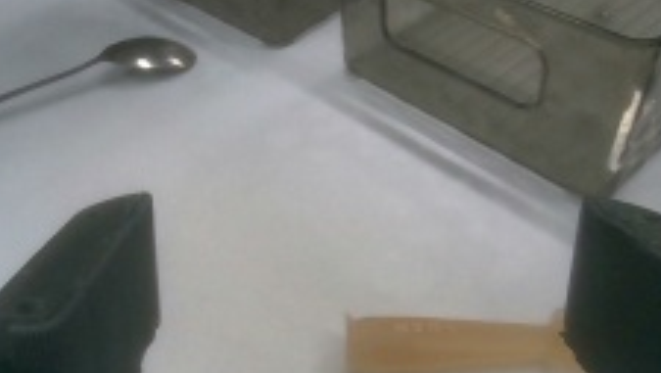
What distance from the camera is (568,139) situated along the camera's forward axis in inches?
9.84

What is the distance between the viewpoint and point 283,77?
0.340 metres

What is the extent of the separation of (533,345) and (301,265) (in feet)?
0.294

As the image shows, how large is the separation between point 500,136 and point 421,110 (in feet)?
0.149

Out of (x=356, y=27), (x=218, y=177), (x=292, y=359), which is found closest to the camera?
(x=292, y=359)

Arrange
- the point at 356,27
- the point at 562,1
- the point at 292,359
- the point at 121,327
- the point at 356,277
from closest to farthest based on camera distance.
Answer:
the point at 121,327
the point at 292,359
the point at 356,277
the point at 356,27
the point at 562,1

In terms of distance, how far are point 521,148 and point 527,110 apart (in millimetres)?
20

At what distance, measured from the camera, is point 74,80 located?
1.151 feet

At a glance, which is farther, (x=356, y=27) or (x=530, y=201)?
(x=356, y=27)

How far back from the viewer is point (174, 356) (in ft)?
0.734

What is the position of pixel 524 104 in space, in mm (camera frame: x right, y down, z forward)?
(77, -33, 258)

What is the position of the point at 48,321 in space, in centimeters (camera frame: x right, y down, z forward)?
(-2.9, 1.4, 6.4)

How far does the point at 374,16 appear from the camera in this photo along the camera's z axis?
29.7 centimetres

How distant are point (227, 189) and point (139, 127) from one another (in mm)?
69

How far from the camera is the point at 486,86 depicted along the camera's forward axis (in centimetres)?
27.0

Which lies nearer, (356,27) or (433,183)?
(433,183)

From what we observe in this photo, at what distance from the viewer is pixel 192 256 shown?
0.841 ft

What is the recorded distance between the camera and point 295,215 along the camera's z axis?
269mm

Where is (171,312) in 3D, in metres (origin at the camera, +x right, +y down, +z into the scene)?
(-0.060, 0.047, 0.237)

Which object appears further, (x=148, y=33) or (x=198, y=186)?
(x=148, y=33)

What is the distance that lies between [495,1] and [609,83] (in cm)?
5.1

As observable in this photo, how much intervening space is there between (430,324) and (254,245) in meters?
0.083

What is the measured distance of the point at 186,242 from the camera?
0.861 ft
